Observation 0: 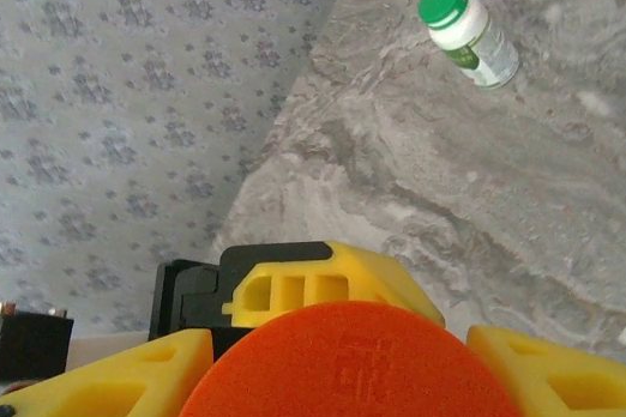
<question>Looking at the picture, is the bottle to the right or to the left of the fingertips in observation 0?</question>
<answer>right</answer>
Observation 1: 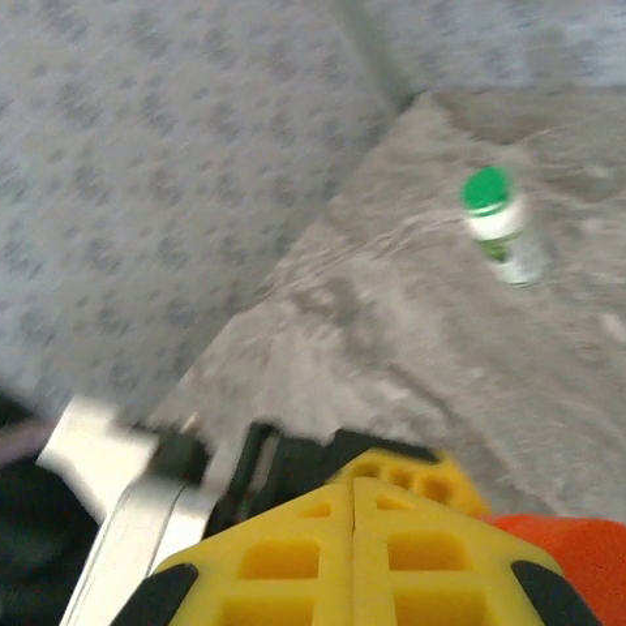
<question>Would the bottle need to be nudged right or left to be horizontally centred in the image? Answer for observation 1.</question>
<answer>left</answer>
